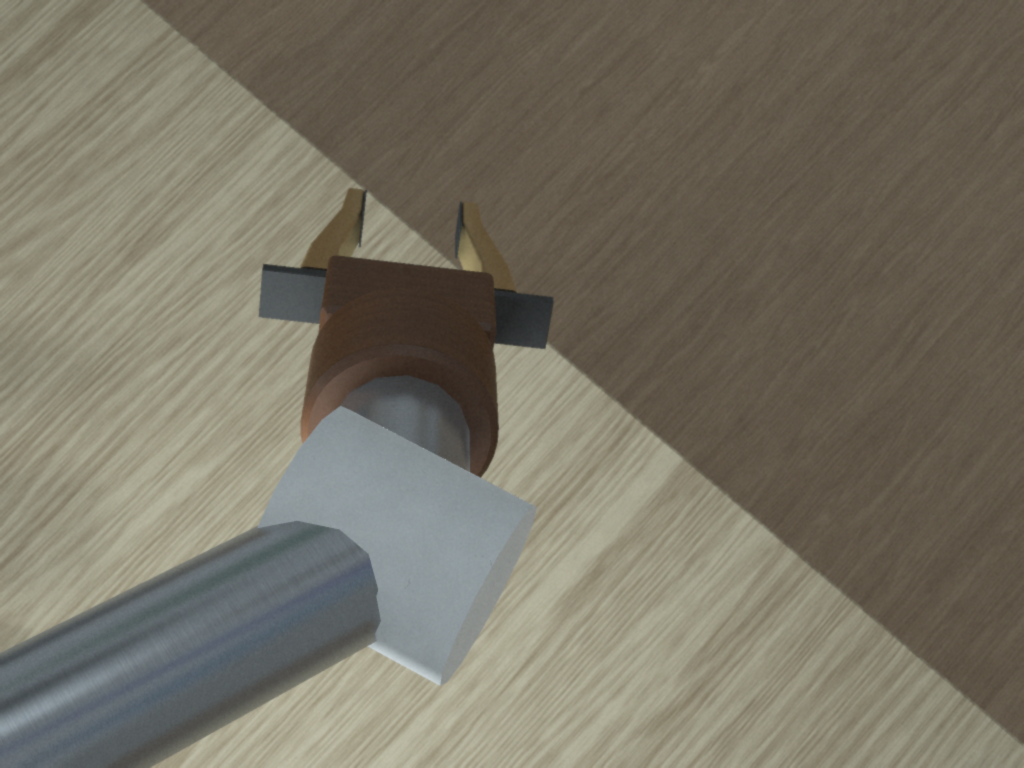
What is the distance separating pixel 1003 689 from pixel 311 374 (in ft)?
4.194

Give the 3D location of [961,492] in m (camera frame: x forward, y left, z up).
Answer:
(1.764, -0.492, -0.119)

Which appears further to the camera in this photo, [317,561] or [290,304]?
[290,304]

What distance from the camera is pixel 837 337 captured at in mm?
1821

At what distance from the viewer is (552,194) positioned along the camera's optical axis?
187.9cm

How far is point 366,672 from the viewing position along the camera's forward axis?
99.0 cm

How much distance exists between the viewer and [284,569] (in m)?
0.502

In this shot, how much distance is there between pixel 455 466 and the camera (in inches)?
21.19

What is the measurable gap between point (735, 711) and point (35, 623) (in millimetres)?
435

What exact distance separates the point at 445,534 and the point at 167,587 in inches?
3.45

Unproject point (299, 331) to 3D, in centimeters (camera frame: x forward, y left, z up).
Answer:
(106.0, 14.0, 3.5)

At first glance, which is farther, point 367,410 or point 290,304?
point 290,304

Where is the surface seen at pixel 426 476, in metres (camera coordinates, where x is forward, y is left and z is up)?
(0.525, 0.028, -0.030)

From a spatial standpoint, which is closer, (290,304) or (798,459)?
(290,304)

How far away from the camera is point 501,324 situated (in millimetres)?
701

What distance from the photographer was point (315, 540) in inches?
20.08

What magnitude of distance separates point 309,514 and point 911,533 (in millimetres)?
1336

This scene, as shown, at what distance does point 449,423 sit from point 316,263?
145 mm

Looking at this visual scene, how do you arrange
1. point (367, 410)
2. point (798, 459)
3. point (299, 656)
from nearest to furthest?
point (299, 656) → point (367, 410) → point (798, 459)

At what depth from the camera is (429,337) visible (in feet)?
1.966

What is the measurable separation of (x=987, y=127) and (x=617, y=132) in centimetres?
43.6

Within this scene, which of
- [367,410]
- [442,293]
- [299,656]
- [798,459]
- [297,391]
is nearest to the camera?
[299,656]

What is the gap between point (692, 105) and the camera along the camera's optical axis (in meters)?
1.914
